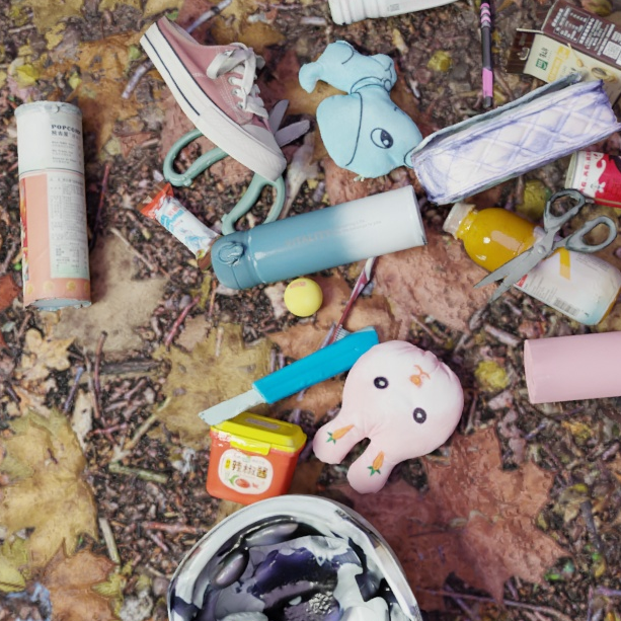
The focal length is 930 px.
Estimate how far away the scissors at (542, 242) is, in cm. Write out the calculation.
Opposite edges: (583, 194), (492, 301)
Physical span across the view ≈ 13.7 cm
Span in the image = sqrt((583 - 492)^2 + (301 - 194)^2) = 140 px
Distance from the camera = focal length * physical span / span in the image = 930 * 13.7 / 140 = 91.0 cm
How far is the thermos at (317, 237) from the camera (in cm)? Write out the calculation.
Opposite edges: (211, 267), (421, 215)
Physical span across the view ≈ 22.3 cm
Span in the image = sqrt((421 - 211)^2 + (267 - 215)^2) = 216 px
Distance from the camera = focal length * physical span / span in the image = 930 * 22.3 / 216 = 96.0 cm
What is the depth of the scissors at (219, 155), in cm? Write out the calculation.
Opposite edges: (161, 173), (310, 124)
Physical span across the view ≈ 17.1 cm
Span in the image = sqrt((310 - 161)^2 + (173 - 124)^2) = 157 px
Distance from the camera = focal length * physical span / span in the image = 930 * 17.1 / 157 = 101.3 cm
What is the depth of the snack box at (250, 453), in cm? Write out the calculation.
Opposite edges: (209, 444), (306, 443)
Physical span across the view ≈ 9.7 cm
Span in the image = sqrt((306 - 209)^2 + (444 - 443)^2) = 97 px
Distance from the camera = focal length * physical span / span in the image = 930 * 9.7 / 97 = 93.0 cm
